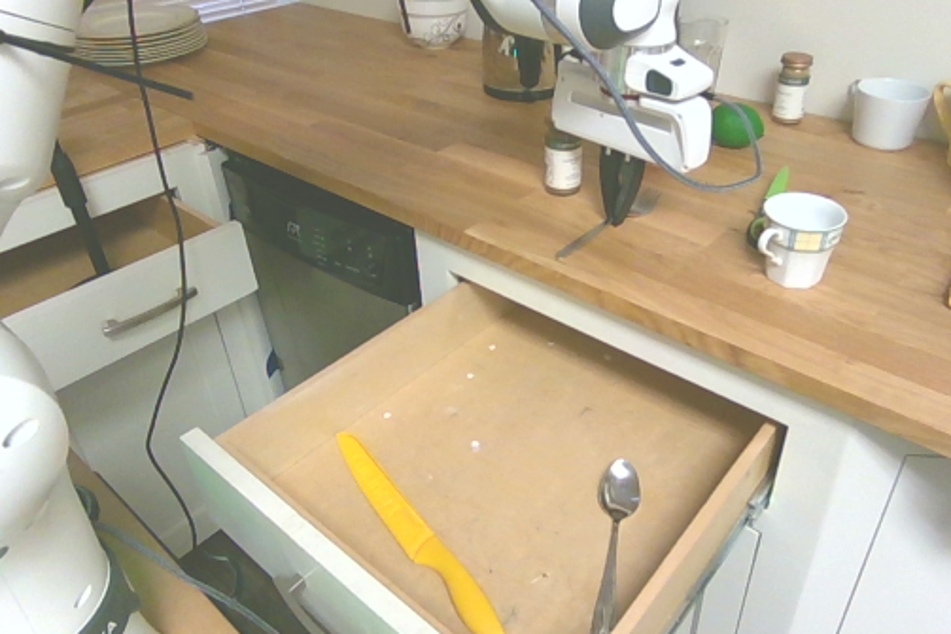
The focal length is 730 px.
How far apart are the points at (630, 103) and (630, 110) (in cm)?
1.0
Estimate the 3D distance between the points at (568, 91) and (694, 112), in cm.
16.7
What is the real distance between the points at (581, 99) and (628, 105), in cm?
6.8
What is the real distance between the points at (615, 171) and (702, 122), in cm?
12.9
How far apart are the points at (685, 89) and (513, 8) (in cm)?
18.6
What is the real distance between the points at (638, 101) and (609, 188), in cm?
12.1
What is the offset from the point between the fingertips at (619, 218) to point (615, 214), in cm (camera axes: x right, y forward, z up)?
-0.6, -1.3, 0.4
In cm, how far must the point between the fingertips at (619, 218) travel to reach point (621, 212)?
2.1
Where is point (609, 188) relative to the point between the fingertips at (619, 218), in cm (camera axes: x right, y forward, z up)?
-1.4, -2.2, 3.4
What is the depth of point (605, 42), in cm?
67.4
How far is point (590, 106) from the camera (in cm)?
83.2
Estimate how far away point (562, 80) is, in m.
0.85
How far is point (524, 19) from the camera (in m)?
0.70
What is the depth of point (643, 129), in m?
0.79
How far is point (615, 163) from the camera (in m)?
0.84
